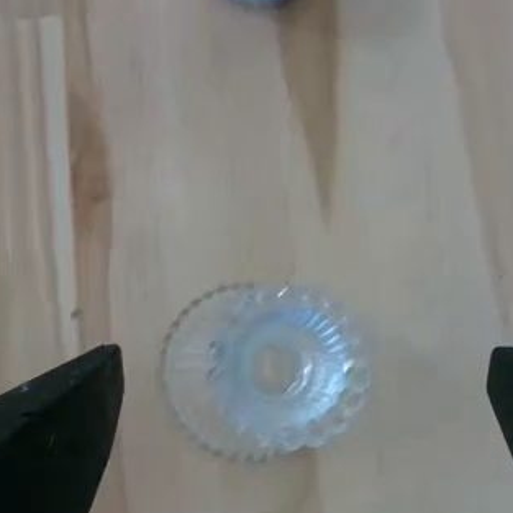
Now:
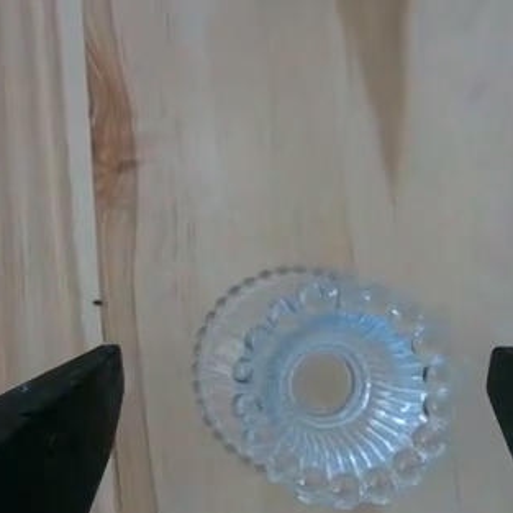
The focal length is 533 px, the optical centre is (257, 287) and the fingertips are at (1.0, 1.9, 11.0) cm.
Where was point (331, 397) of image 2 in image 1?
[282, 372]
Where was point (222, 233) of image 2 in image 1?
[184, 254]
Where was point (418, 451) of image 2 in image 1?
[343, 408]
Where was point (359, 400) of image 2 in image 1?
[302, 374]
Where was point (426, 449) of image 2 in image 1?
[349, 406]
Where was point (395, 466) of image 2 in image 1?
[327, 420]
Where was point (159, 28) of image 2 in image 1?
[131, 79]
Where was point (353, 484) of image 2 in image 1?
[297, 436]
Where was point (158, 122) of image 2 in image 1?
[129, 159]
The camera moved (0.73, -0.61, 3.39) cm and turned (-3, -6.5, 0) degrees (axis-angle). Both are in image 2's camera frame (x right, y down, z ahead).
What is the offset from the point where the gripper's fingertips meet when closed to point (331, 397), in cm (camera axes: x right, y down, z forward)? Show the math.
Match in image 1: (282, 372)
Lens distortion: small
With the camera's turn undone = (282, 372) rotated by (3, 6.5, 0) degrees = (343, 344)
Parallax in y = 344 - 397 = -53 px
Pixels from centre = 344 - 287 = 57 px
Depth = (focal length * move down - pixels from centre * move ahead) / parallax = (533 * (-0.61) - 57 * 3.39) / (-53) = (-325.13 - 193.23) / (-53) = -518.36 / (-53) = 9.8 cm
Right of the camera = (x - centre x) * depth / focal length = (331 - 257) * 9.8 / 533 = 1.4 cm
Down from the camera = (y - centre y) * depth / focal length = (397 - 287) * 9.8 / 533 = 2.0 cm
From the fingertips = (right, down, depth) - fingertips = (1.4, 2.0, 9.8) - (1.0, 1.9, 11.0) = (0.4, 0.1, -1.2) cm
Between the fingers? yes
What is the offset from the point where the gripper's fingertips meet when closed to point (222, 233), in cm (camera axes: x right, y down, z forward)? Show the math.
Match in image 1: (184, 254)
Lens distortion: small
With the camera's turn undone = (184, 254) rotated by (3, 6.5, 0) degrees = (245, 226)
Parallax in x = 245 - 222 = 23 px
Pixels from centre = 245 - 257 = -12 px
Depth = (focal length * move right - pixels from centre * move ahead) / parallax = (533 * 0.73 - (-12) * 3.39) / 23 = (389.09 - (-40.68)) / 23 = 429.77 / 23 = 18.7 cm
Right of the camera = (x - centre x) * depth / focal length = (222 - 257) * 18.7 / 533 = -1.2 cm
Down from the camera = (y - centre y) * depth / focal length = (233 - 287) * 18.7 / 533 = -1.9 cm
From the fingertips = (right, down, depth) - fingertips = (-1.2, -1.9, 18.7) - (1.0, 1.9, 11.0) = (-2.2, -3.8, 7.7) cm
Between the fingers? no
